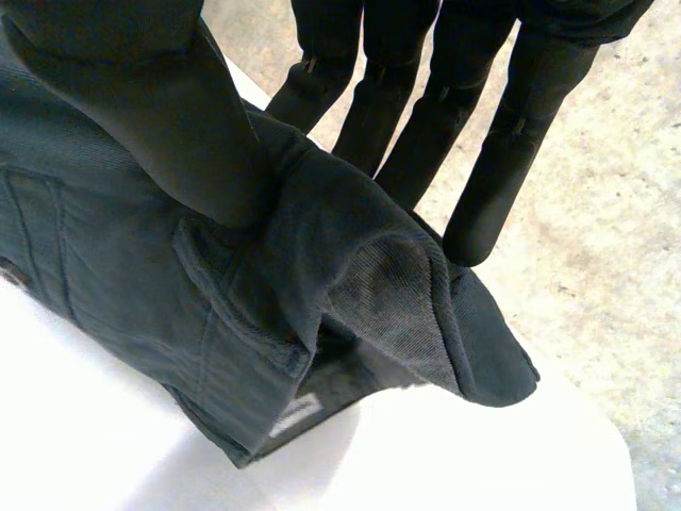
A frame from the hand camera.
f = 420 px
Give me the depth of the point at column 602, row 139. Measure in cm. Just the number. 59.3
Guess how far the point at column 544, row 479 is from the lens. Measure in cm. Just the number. 50.0
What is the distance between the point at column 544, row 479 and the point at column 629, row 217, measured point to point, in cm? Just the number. 38.1
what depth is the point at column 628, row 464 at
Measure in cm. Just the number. 64.3
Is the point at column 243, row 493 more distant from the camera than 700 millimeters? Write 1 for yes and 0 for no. 0
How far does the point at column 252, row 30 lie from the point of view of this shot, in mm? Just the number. 841
